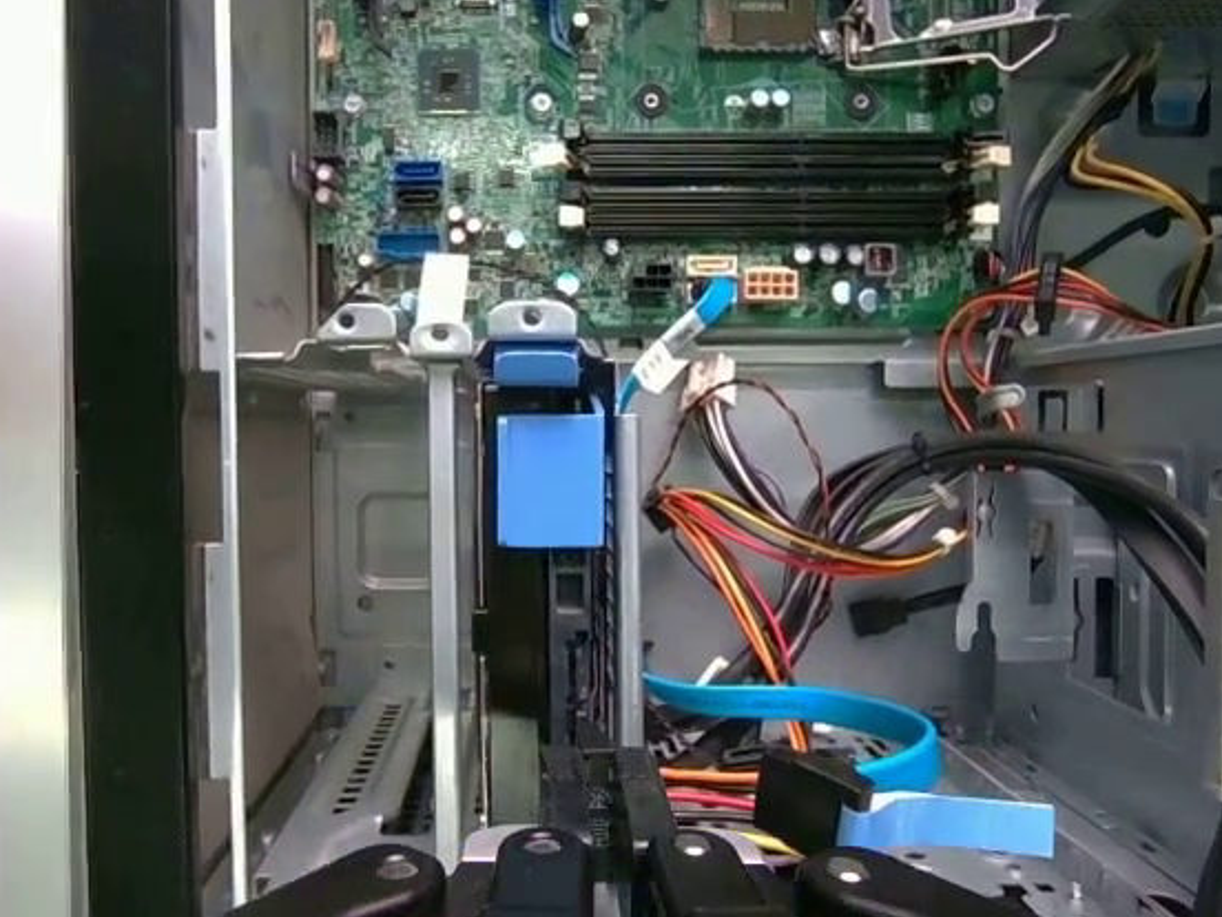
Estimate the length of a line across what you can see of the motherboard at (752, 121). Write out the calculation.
True size: about 24.2 cm
Edge pixels: (315, 121), (997, 121)
Size in pixels = 997 - 315 = 682 px
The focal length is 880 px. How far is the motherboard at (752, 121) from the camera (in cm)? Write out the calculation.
Distance from the camera = focal length * true size / size in pixels = 880 * 24.2 / 682 = 31.2 cm
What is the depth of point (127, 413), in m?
0.157
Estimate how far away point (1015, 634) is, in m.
0.276
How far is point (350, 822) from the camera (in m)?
0.214
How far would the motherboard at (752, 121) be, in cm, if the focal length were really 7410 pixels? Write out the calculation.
Distance from the camera = focal length * true size / size in pixels = 7410 * 24.2 / 682 = 262.9 cm
